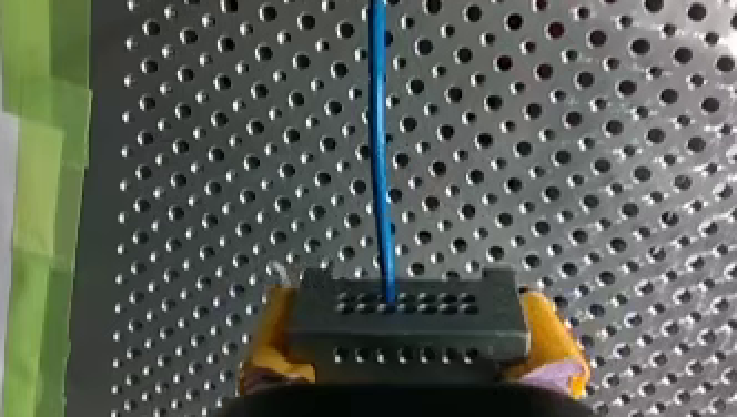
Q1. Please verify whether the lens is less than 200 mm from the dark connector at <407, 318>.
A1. yep

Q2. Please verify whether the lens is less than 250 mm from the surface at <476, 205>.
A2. nope

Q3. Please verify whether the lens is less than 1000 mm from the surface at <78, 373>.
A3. yep

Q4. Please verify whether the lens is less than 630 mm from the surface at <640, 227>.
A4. yep

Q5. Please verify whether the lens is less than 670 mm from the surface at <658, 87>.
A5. yep

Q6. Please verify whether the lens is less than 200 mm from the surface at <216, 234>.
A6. nope

